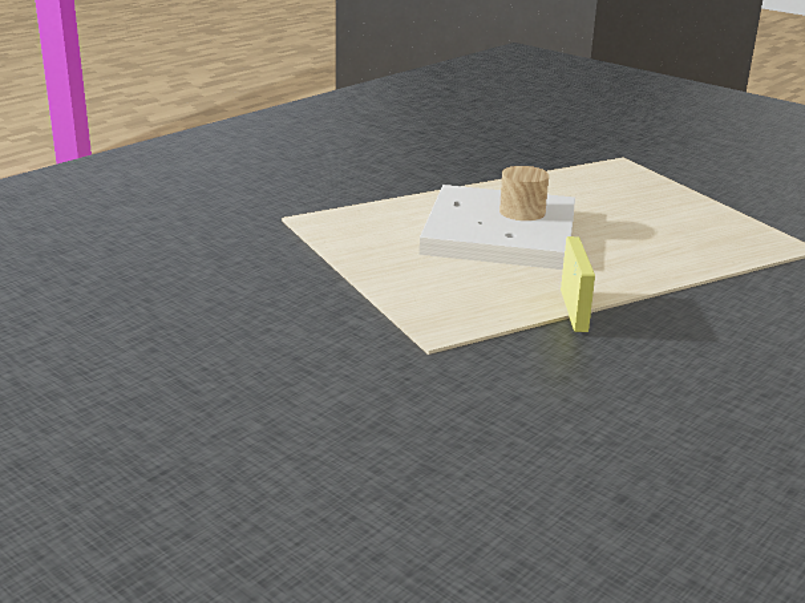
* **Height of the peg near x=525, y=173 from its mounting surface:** 3.2 cm
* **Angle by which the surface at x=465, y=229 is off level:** 0 deg
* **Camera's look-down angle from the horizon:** 27 deg
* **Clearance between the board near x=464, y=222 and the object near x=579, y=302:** 3.4 cm
